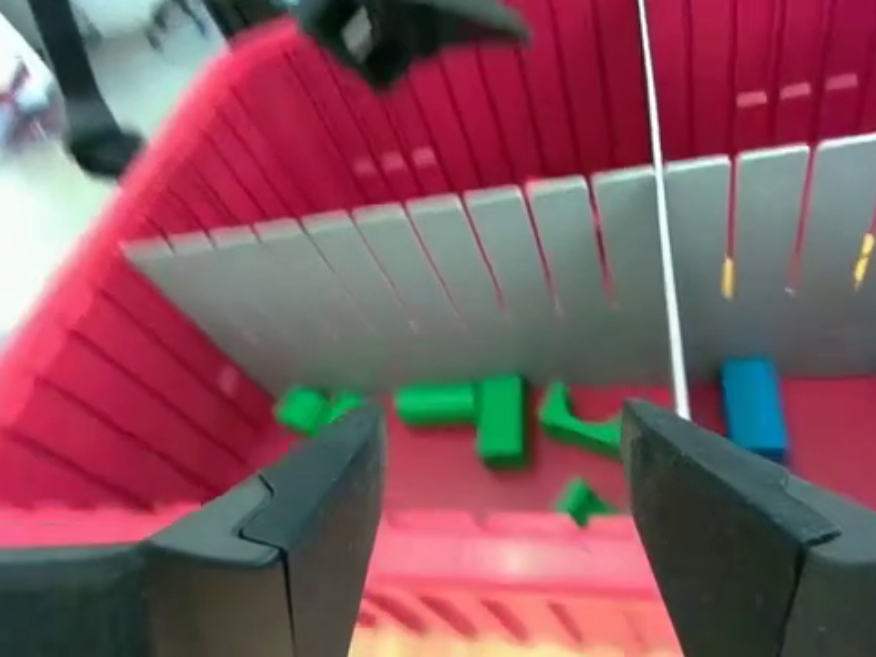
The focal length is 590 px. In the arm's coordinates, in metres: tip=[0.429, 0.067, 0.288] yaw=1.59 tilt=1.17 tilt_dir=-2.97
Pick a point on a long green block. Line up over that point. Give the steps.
Long green block: pixel (502, 435)
Where the gripper would land: (603, 609)
Error right in the picture: about -0.058 m
Error up in the picture: about 0.154 m
Picture right, in the arm's axes = (cos(yaw), sin(yaw)) = (cos(1.59), sin(1.59)) = (-0.019, 1.000)
Picture up, in the arm's axes = (-sin(yaw), cos(yaw)) = (-1.000, -0.019)
Move = error right * picture right + error up * picture up = -0.058 * (-0.019, 1.000) + 0.154 * (-1.000, -0.019) = (-0.153, -0.061) m
Target = tip + move = (0.429, 0.067) + (-0.153, -0.061) = (0.276, 0.006) m
Length of the move = sqrt((-0.153)^2 + (-0.061)^2) = 0.165 m
Lined up before the move (within 0.02 m)? 0.165 >= 0.02, so no
